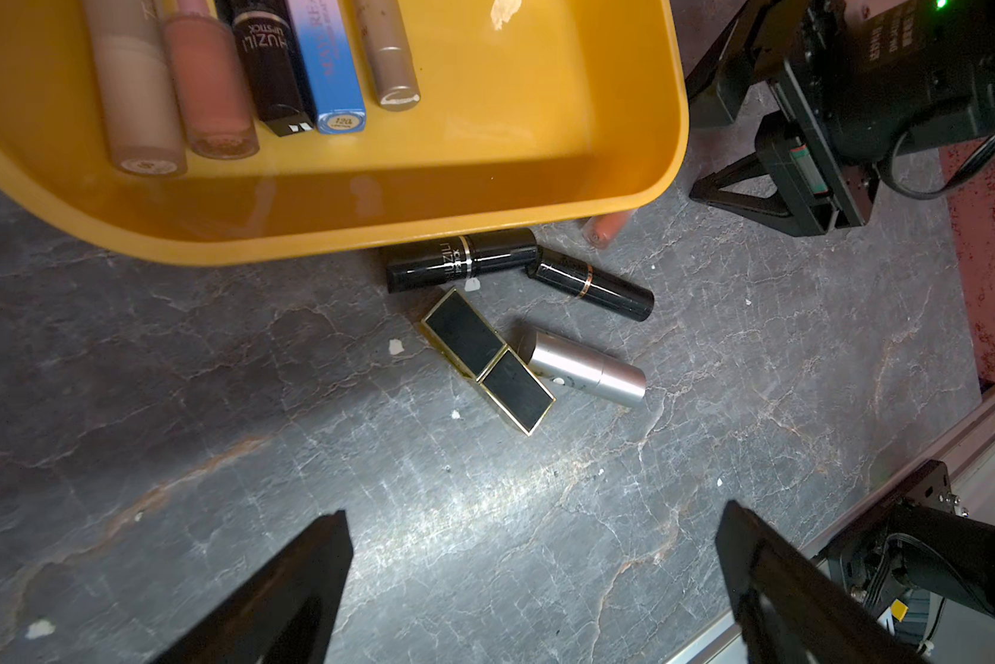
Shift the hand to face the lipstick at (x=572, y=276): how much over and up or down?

The planar move that aligns the end effector with the lipstick at (x=572, y=276) is 2.1 centimetres to the right and 0.3 centimetres up.

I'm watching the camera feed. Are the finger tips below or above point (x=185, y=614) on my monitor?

In the photo, the finger tips are above point (x=185, y=614).

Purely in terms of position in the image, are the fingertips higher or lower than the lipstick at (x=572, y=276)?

The fingertips are lower in the image.

